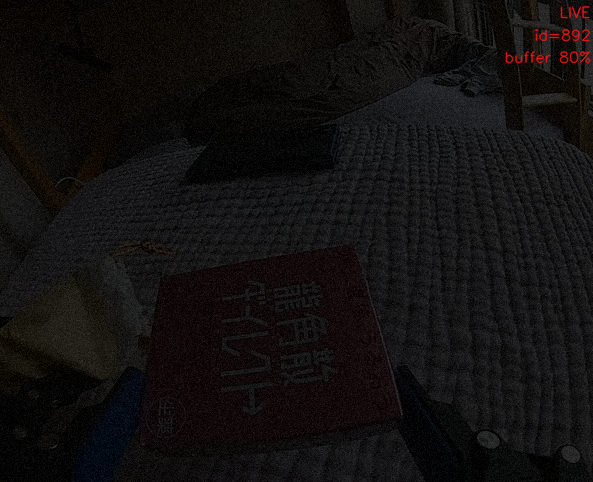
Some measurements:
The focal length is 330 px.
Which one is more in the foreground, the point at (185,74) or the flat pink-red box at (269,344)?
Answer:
The flat pink-red box at (269,344)
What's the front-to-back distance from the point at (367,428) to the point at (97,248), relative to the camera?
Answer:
About 25.9cm
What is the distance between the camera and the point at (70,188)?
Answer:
About 113.6cm
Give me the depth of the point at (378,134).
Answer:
About 35.2cm
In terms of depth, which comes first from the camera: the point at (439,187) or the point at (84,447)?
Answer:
The point at (84,447)
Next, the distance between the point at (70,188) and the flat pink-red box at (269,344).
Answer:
About 139.6cm
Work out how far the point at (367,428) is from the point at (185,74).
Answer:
About 247.6cm
